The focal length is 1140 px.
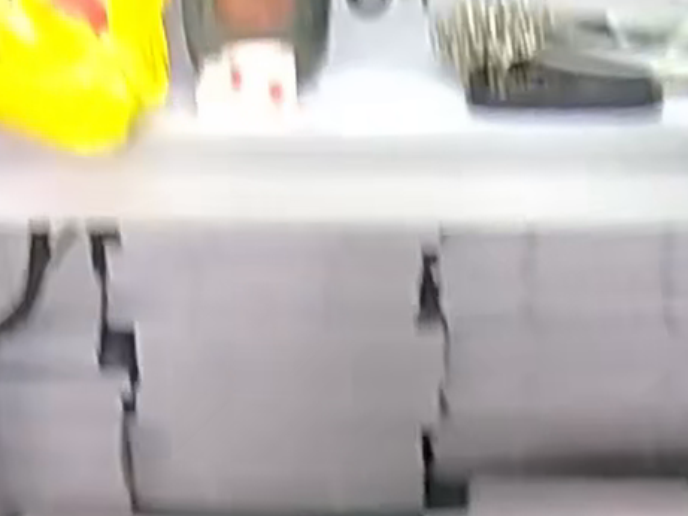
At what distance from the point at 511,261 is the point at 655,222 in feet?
0.38

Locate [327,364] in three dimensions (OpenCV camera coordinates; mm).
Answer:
(-15, 89, 964)

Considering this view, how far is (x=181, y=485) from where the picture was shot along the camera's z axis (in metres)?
1.01

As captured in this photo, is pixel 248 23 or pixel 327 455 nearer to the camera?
pixel 248 23

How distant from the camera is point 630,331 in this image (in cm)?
98.3

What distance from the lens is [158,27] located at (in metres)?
0.49

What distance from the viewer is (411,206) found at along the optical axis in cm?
89.8

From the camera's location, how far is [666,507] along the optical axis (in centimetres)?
87.1

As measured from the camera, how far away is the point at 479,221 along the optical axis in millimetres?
917

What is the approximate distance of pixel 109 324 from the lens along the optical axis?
0.93 m

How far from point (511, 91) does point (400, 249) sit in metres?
0.38

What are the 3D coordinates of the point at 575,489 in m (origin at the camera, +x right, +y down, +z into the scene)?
(0.176, 0.178, 0.922)

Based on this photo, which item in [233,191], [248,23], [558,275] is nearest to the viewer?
[248,23]

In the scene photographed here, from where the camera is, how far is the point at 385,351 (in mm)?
959

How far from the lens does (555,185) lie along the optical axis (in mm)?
909

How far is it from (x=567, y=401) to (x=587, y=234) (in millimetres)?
154

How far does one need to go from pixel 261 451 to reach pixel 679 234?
39.0 cm

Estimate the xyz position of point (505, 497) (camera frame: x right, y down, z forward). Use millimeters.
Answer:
(121, 183, 911)

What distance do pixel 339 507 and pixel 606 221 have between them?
336mm

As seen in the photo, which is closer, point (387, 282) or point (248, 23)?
point (248, 23)

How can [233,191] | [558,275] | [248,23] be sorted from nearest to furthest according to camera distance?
[248,23]
[233,191]
[558,275]

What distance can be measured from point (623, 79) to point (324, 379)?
0.50 meters

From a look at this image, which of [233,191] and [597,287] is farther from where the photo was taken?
[597,287]
